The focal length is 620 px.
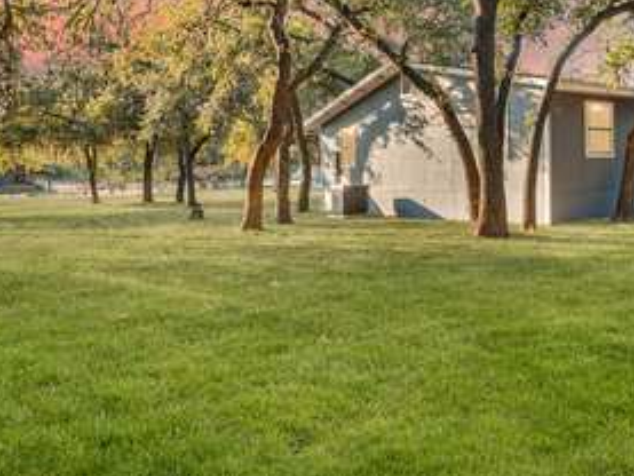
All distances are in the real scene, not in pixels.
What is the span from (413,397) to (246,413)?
3.33 feet

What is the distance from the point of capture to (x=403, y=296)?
700cm

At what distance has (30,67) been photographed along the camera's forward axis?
39.9 ft

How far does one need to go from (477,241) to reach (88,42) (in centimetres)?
765

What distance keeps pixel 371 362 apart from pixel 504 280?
3.38 meters

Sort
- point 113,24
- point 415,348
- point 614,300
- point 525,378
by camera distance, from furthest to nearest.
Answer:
point 113,24 > point 614,300 > point 415,348 > point 525,378

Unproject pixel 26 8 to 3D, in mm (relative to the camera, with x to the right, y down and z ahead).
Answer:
(-4109, -3439, 10320)

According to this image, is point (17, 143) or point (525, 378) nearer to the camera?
point (525, 378)

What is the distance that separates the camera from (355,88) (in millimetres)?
20245

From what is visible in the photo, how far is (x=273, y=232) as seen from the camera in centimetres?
1565

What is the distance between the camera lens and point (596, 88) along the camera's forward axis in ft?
46.7

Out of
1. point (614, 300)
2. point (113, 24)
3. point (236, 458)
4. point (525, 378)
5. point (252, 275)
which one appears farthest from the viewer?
point (113, 24)

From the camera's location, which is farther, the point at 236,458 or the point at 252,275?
the point at 252,275

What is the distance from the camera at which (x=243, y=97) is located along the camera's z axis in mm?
26970

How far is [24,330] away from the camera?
21.8ft

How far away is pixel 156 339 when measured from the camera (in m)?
5.95

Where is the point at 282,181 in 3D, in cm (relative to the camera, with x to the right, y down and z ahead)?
(-81, -169, 1905)

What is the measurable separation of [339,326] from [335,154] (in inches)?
712

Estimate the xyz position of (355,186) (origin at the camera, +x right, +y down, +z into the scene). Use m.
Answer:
(1.46, -1.73, 20.85)

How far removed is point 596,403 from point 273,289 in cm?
496

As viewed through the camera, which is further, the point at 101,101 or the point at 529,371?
the point at 101,101

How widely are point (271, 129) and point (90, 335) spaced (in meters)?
9.76

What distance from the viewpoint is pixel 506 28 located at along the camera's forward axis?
1217 cm
